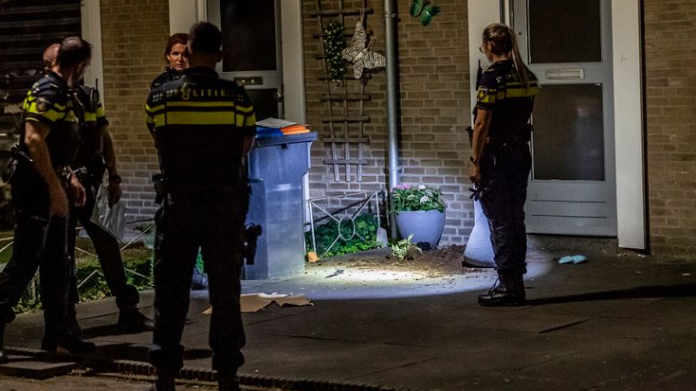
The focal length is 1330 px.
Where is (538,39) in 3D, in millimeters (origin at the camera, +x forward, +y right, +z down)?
(12120, 1737, -1430)

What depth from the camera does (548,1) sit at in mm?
12033

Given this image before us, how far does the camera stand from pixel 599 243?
11882 millimetres

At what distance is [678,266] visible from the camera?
36.0 feet

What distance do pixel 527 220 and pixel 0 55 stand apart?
6683 mm

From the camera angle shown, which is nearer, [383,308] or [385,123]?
[383,308]

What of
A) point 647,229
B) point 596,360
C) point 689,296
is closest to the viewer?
point 596,360

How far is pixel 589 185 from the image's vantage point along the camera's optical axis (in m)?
12.0

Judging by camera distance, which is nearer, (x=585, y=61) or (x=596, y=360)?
(x=596, y=360)

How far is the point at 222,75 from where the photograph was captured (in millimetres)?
14072

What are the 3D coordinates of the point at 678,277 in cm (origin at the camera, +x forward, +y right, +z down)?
(1038, 259, 65)

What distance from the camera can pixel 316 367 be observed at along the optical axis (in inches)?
294

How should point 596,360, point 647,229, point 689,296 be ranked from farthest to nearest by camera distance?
point 647,229
point 689,296
point 596,360

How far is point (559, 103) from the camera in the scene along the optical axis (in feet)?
39.6

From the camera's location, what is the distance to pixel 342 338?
8392 mm

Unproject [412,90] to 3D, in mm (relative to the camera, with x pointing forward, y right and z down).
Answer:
(12758, 625, -1013)

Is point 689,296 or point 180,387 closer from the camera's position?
point 180,387

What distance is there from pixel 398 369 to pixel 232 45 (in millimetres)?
7389

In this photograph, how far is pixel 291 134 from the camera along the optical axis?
11053mm

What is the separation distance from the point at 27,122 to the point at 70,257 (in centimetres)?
106

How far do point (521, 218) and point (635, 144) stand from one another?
2586 millimetres

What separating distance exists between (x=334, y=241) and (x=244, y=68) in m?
2.37

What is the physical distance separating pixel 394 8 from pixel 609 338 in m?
5.55
